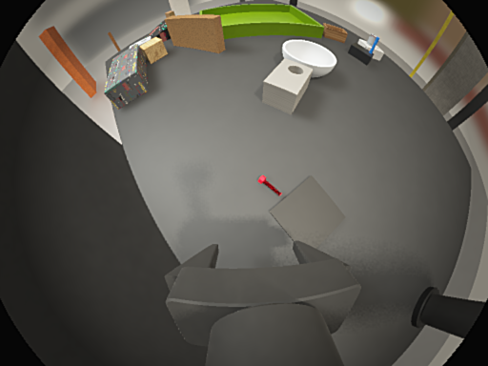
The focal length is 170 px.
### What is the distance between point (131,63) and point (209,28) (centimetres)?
Roughly 18 cm

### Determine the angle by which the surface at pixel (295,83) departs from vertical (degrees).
Roughly 89°

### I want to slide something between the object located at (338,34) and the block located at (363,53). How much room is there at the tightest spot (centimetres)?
Roughly 4 cm

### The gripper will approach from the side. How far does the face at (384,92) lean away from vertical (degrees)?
Roughly 90°

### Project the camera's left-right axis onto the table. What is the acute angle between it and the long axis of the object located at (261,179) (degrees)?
Roughly 42°

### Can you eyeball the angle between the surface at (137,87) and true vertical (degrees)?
Roughly 0°

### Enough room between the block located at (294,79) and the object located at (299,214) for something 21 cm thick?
No

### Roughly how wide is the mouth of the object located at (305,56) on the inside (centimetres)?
Roughly 10 cm

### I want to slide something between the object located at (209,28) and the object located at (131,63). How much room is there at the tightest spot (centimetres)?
Roughly 9 cm

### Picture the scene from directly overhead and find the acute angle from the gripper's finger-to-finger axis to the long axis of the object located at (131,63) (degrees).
Roughly 66°

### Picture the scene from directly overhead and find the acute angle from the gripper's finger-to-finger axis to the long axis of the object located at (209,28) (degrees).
Roughly 37°

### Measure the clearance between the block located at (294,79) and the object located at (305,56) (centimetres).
Roughly 1 cm

